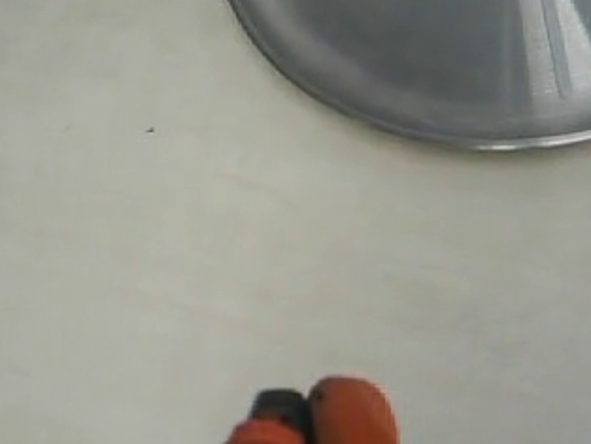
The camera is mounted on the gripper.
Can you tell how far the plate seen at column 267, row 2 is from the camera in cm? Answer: 40.9 centimetres
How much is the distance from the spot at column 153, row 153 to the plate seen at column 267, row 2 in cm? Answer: 8.3 centimetres
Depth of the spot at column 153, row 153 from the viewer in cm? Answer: 40.2 centimetres
